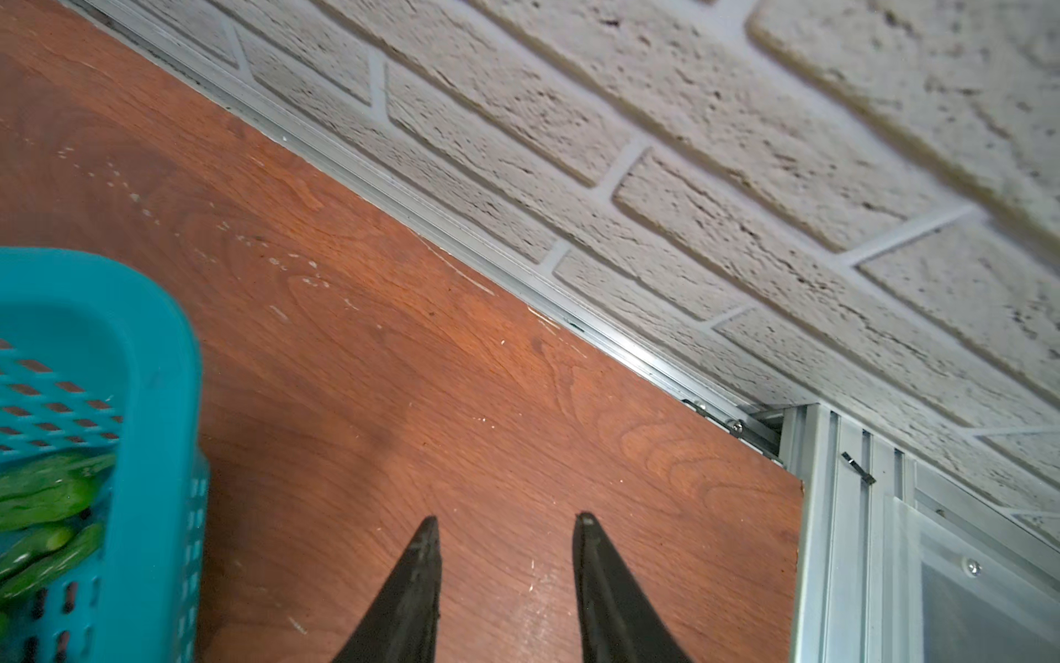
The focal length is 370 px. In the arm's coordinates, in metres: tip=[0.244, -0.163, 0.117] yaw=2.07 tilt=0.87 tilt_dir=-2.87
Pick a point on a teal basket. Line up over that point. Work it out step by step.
Teal basket: at (154, 402)
Going straight down, the gripper lands at: (463, 513)
Error right in the picture ≈ -0.099 m
Error up in the picture ≈ 0.031 m
Picture right, in the arm's axes = (cos(yaw), sin(yaw)) = (cos(2.07), sin(2.07)) = (-0.479, 0.878)
Picture up, in the arm's axes = (-sin(yaw), cos(yaw)) = (-0.878, -0.479)
Move = error right * picture right + error up * picture up = -0.099 * (-0.479, 0.878) + 0.031 * (-0.878, -0.479) = (0.020, -0.102) m
New position = tip + move = (0.244, -0.163) + (0.020, -0.102) = (0.264, -0.265) m
Distance to move = sqrt(0.020^2 + (-0.102)^2) = 0.104 m
Lined up already (within 0.02 m)? 0.104 >= 0.02, so no
